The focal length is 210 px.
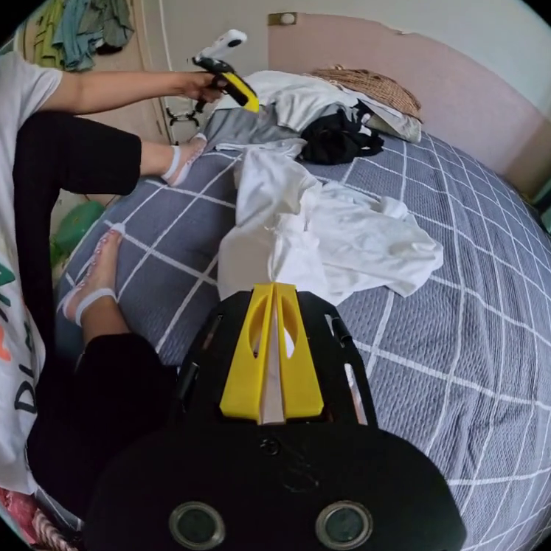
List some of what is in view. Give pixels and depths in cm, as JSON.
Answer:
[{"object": "shirt", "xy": [327, 231], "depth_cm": 37.8}]

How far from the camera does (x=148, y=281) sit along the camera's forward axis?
1.241 ft

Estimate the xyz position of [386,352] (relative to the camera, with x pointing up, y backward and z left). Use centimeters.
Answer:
(-12.4, -28.9, -18.0)

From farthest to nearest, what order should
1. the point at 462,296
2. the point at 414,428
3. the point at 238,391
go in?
the point at 462,296 → the point at 414,428 → the point at 238,391

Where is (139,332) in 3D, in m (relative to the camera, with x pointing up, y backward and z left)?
(-0.102, -0.329, 0.255)

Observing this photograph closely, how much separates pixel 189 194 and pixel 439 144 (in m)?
1.20

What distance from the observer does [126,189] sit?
416mm

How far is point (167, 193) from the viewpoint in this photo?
512 mm

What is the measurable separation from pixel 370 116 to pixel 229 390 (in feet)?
3.24

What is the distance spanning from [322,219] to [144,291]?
1.259 ft

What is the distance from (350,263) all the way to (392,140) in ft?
2.42

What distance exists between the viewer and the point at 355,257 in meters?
0.34

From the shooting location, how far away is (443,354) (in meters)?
0.27

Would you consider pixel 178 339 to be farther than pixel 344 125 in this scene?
No

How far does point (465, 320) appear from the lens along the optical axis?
0.29 m

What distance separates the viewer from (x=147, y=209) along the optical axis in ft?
1.59

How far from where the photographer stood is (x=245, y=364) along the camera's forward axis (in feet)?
0.23

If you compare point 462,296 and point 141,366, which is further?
point 462,296
